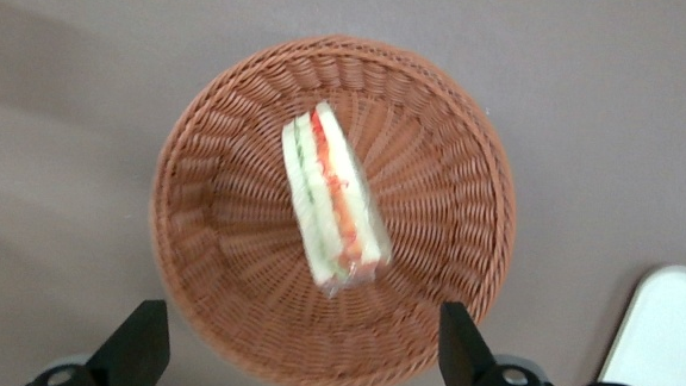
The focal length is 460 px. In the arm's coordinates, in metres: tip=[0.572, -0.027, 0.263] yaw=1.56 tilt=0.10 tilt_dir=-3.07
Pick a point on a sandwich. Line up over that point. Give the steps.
Sandwich: at (332, 198)
Going straight down, the gripper lands at: (323, 225)
Offset right in the picture ≈ 0.006 m
Offset up in the picture ≈ 0.017 m
Picture right, in the arm's axes = (cos(yaw), sin(yaw)) = (cos(1.56), sin(1.56)) = (0.011, 1.000)
Picture up, in the arm's axes = (-sin(yaw), cos(yaw)) = (-1.000, 0.011)
Move = offset right · picture right + offset up · picture up = 0.006 · (0.011, 1.000) + 0.017 · (-1.000, 0.011) = (-0.017, 0.006) m
New position = tip + move = (0.572, -0.027) + (-0.017, 0.006) = (0.555, -0.021) m
Distance to move = √((-0.017)² + 0.006²) = 0.018 m
Lined up already (within 0.02 m)? 0.018 < 0.02, so yes
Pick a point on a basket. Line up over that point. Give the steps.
Basket: at (226, 225)
Going straight down, the gripper lands at: (323, 225)
Offset right in the picture ≈ -0.092 m
Offset up in the picture ≈ -0.021 m
Picture right, in the arm's axes = (cos(yaw), sin(yaw)) = (cos(1.56), sin(1.56)) = (0.011, 1.000)
Picture up, in the arm's axes = (-sin(yaw), cos(yaw)) = (-1.000, 0.011)
Move = offset right · picture right + offset up · picture up = -0.092 · (0.011, 1.000) + (-0.021) · (-1.000, 0.011) = (0.020, -0.092) m
New position = tip + move = (0.572, -0.027) + (0.020, -0.092) = (0.592, -0.119) m
Distance to move = √(0.020² + (-0.092)²) = 0.094 m
Lined up already (within 0.02 m)? 0.094 ≥ 0.02, so no
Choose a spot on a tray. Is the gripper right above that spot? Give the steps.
Tray: at (673, 344)
Going straight down, the gripper lands at: (323, 225)
Offset right in the picture ≈ 0.322 m
Offset up in the picture ≈ -0.142 m
Picture right, in the arm's axes = (cos(yaw), sin(yaw)) = (cos(1.56), sin(1.56)) = (0.011, 1.000)
Picture up, in the arm's axes = (-sin(yaw), cos(yaw)) = (-1.000, 0.011)
Move = offset right · picture right + offset up · picture up = 0.322 · (0.011, 1.000) + (-0.142) · (-1.000, 0.011) = (0.146, 0.320) m
New position = tip + move = (0.572, -0.027) + (0.146, 0.320) = (0.718, 0.293) m
Distance to move = √(0.146² + 0.320²) = 0.352 m
Lined up (within 0.02 m)? 0.352 ≥ 0.02, so no
